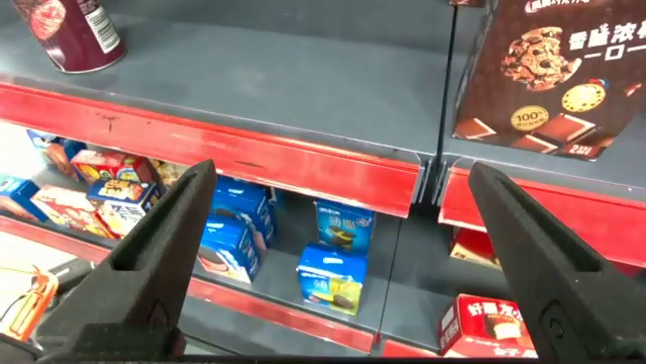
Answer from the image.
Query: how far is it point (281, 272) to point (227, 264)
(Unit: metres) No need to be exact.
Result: 0.11m
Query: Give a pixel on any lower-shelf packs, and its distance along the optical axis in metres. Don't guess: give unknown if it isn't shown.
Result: (333, 273), 0.49m
